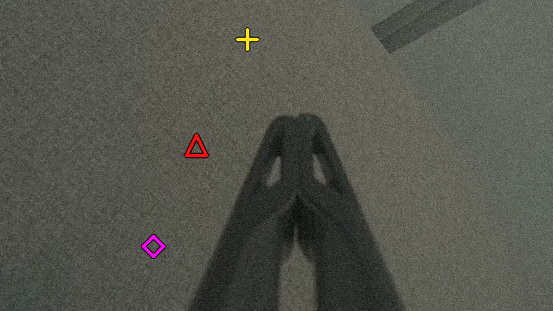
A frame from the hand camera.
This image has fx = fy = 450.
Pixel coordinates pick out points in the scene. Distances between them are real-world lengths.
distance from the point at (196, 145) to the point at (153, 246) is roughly 49 mm
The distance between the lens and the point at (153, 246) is 172 mm.
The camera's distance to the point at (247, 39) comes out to 255 mm.
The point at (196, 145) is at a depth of 200 mm.
